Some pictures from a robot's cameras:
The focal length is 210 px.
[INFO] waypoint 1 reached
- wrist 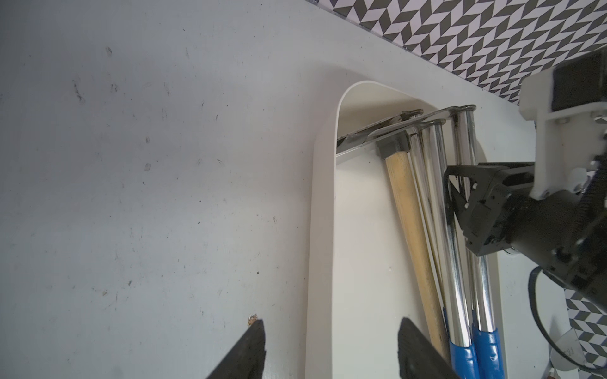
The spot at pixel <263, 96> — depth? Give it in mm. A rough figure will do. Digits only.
260
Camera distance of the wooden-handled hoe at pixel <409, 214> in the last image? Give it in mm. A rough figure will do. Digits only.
282
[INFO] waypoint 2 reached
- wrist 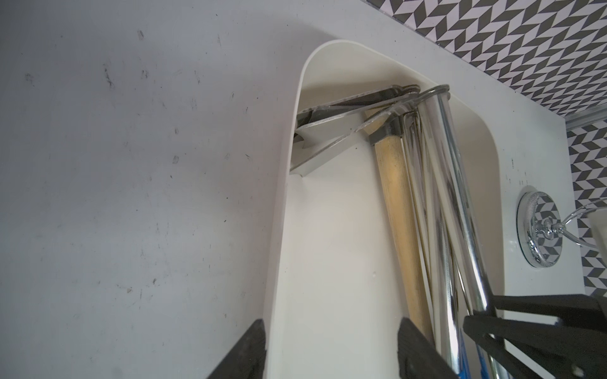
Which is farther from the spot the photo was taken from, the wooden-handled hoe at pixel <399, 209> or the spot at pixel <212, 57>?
wooden-handled hoe at pixel <399, 209>
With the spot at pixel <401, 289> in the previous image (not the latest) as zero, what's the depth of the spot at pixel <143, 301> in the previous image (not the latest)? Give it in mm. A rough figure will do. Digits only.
-127
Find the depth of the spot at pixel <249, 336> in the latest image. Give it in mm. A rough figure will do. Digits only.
79
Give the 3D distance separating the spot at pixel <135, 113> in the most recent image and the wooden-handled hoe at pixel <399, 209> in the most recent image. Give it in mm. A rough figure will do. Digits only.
277
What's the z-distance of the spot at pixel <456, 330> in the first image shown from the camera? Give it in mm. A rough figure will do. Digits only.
254
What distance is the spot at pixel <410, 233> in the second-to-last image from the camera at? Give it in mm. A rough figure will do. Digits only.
287
